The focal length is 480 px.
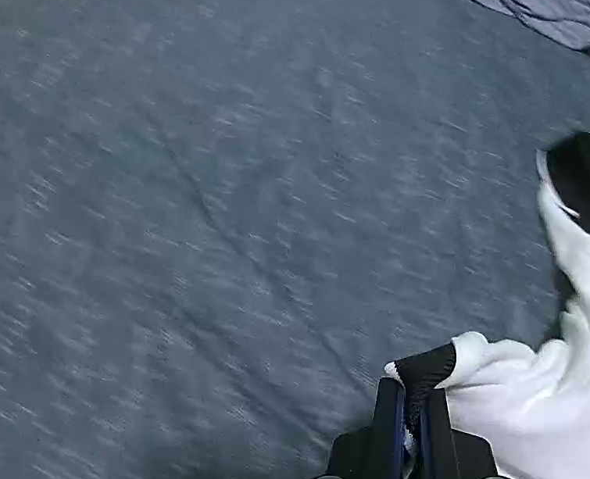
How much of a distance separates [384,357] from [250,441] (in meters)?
0.067

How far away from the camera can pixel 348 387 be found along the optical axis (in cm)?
18.5

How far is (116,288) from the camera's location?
0.194m

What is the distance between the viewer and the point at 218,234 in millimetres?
219

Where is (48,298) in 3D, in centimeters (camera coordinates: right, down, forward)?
(-10.6, 2.3, 18.5)

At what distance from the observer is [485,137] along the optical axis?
0.304 m

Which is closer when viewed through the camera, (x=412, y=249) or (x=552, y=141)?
(x=412, y=249)

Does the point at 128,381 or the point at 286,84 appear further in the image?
the point at 286,84

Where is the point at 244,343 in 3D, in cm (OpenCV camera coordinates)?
(-2.1, 4.1, 18.9)

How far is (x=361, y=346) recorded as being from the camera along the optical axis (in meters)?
0.197

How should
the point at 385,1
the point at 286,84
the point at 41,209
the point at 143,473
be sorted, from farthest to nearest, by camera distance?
1. the point at 385,1
2. the point at 286,84
3. the point at 41,209
4. the point at 143,473

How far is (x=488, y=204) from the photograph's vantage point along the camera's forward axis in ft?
0.867

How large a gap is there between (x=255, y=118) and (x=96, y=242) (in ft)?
0.383

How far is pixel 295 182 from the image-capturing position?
0.247 m

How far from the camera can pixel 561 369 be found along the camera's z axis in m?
0.203

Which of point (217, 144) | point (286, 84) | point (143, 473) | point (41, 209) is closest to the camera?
point (143, 473)

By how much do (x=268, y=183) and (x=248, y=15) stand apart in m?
0.178

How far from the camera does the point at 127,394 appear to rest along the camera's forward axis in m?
0.168

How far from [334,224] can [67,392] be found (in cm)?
14.4

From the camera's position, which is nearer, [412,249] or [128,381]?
[128,381]

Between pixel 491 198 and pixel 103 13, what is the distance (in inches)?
12.19

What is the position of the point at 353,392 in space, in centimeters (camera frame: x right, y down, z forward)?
(2.2, 6.1, 18.4)

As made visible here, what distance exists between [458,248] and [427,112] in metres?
0.113
